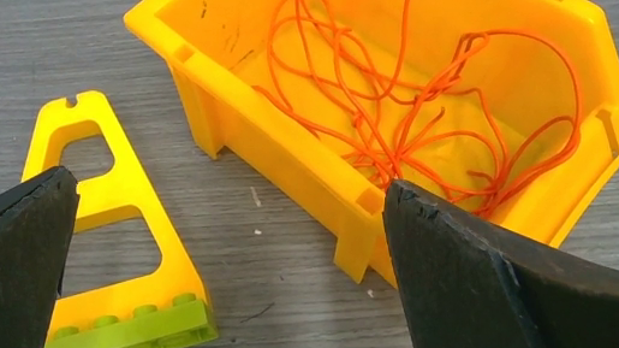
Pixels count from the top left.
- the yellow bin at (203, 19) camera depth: 23.4 cm
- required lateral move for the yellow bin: left
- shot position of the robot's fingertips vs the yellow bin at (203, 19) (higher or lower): lower
